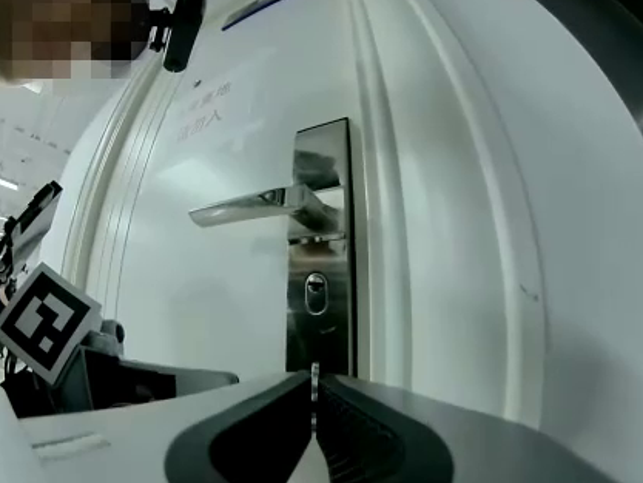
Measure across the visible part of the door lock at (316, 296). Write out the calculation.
Real size: about 4.0 cm
Edge pixels: (316, 272), (316, 315)
Size in pixels = 315 - 272 = 43 px
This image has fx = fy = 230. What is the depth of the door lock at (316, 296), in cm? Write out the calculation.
Distance from the camera = focal length * real size / size in pixels = 230 * 4.0 / 43 = 21.4 cm
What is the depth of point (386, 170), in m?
0.192
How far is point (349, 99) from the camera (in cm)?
26.3
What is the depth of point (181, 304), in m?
0.305
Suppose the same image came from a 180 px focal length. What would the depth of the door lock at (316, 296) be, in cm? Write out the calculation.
Distance from the camera = focal length * real size / size in pixels = 180 * 4.0 / 43 = 16.7 cm
